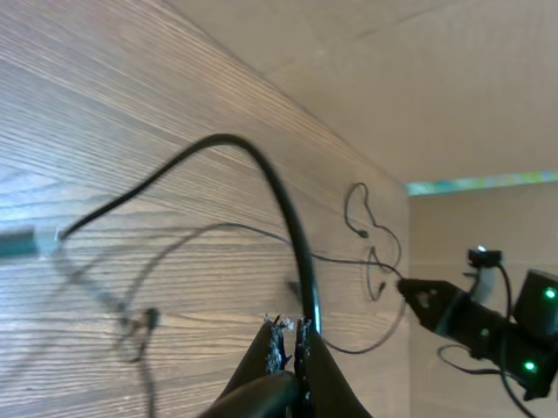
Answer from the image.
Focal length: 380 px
distance from camera to the surface at 380,252: 96.7cm.
3D distance between the surface at 380,252 and the surface at 31,35: 83.2cm.
dist the surface at 97,204 to the surface at 57,151: 6.1cm.
the surface at 421,180 distance from viewpoint: 109.1cm.
the surface at 57,151 camera range: 35.8cm.
the surface at 288,122 distance to camera: 67.4cm.
